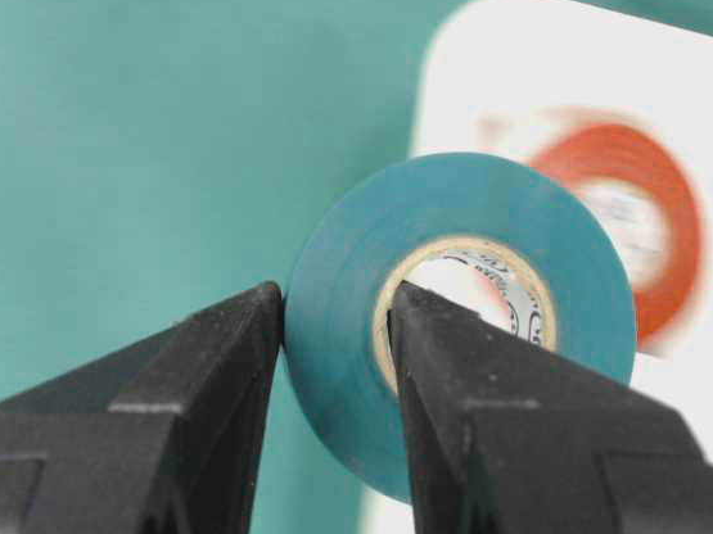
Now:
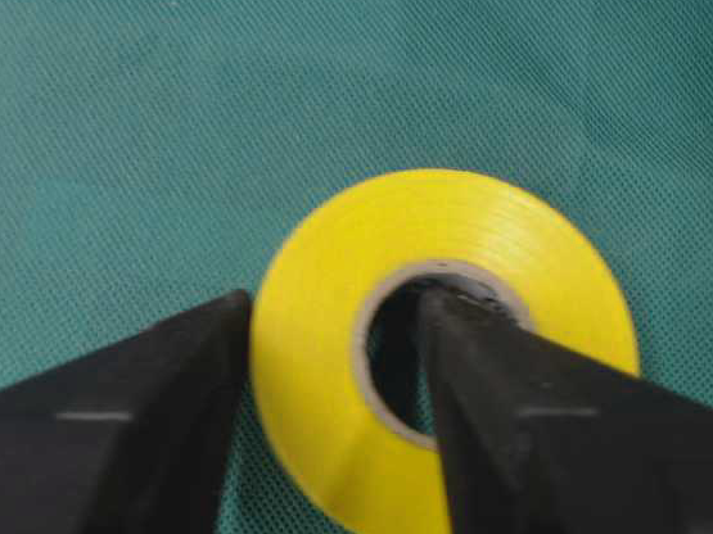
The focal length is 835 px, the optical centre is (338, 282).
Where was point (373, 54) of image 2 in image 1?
out of view
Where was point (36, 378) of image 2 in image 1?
on the gripper
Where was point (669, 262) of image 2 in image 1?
out of view
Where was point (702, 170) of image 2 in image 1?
out of view
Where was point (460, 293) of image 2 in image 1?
moved
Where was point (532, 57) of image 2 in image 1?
out of view
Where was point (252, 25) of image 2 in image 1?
out of view
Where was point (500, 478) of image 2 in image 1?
on the gripper
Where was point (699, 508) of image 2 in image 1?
on the gripper
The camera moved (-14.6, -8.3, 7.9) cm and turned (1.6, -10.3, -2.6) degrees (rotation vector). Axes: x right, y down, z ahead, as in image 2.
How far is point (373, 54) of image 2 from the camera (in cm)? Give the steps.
In image 1: out of view, so can't triangulate
Estimated depth ≈ 18.0 cm
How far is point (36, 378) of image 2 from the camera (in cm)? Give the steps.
In image 1: it moves with the camera, so can't triangulate
Estimated depth ≈ 10.2 cm
